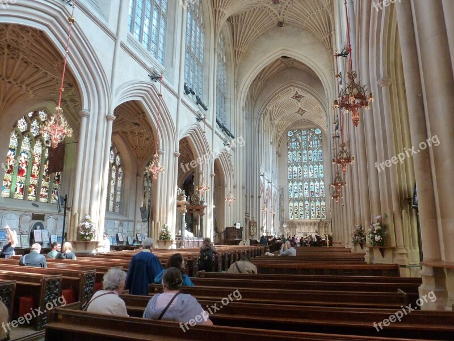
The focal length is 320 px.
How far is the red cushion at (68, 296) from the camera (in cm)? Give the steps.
Edge pixels: (68, 288), (68, 304)
True size ≈ 21.8 cm
Apparent size = 304 - 288 = 16 px
Distance = focal length × true size / apparent size = 320 × 21.8 / 16 = 436.0 cm
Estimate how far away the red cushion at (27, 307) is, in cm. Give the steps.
Edge pixels: (22, 296), (22, 316)
True size ≈ 25.3 cm
Apparent size = 316 - 296 = 20 px
Distance = focal length × true size / apparent size = 320 × 25.3 / 20 = 404.8 cm
